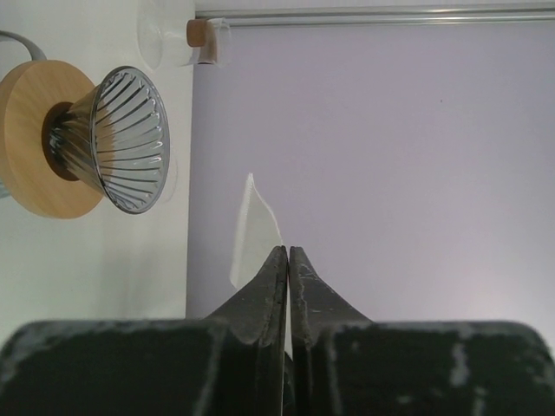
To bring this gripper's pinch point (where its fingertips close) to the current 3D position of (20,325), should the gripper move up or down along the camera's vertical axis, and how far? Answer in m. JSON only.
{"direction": "down", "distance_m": 0.101}

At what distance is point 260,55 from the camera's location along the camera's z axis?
0.876 m

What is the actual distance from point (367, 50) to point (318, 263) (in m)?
0.499

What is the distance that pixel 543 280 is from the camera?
2.552 feet

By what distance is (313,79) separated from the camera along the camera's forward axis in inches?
33.75

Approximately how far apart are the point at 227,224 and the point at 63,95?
611mm

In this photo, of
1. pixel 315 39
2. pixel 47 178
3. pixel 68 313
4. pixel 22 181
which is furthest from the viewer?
pixel 315 39

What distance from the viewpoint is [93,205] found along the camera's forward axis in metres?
0.324

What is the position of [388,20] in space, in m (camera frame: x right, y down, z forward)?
(0.249, -0.419, 0.818)

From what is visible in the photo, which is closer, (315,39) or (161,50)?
(161,50)

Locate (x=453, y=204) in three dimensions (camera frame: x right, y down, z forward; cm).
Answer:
(39.0, -0.7, 80.8)

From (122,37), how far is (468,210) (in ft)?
2.433

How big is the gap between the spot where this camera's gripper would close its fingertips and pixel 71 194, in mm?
226

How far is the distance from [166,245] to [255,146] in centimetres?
31.0

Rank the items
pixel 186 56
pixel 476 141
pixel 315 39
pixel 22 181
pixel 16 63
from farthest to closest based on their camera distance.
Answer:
1. pixel 315 39
2. pixel 476 141
3. pixel 186 56
4. pixel 16 63
5. pixel 22 181

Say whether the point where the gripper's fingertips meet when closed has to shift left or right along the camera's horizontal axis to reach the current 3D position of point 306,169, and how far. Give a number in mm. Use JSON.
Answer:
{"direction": "right", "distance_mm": 64}

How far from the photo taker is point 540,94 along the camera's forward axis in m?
0.781

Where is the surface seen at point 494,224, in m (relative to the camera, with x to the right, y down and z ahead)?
(0.477, 0.035, 0.794)

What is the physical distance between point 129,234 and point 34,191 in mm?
339

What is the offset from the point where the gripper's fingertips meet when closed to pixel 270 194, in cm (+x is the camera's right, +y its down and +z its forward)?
(-1.8, -5.0, 72.0)

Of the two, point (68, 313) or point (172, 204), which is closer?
point (68, 313)

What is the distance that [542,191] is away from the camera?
0.779 metres

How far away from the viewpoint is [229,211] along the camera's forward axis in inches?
34.75

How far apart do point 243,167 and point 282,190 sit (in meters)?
0.107

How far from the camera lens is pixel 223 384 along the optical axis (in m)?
0.035

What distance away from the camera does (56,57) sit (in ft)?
1.399
